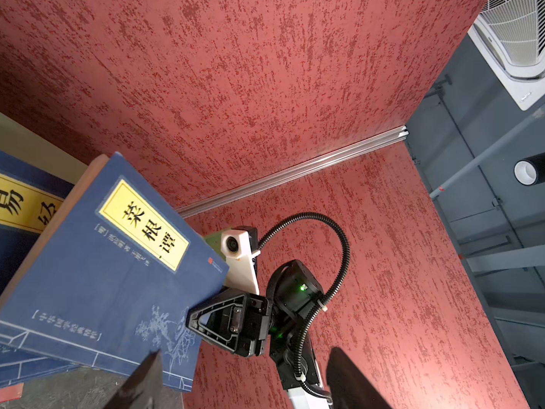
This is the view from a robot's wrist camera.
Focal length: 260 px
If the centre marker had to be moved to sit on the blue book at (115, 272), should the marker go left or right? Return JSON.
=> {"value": "left"}
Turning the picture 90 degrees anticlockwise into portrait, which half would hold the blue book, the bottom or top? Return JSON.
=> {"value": "bottom"}
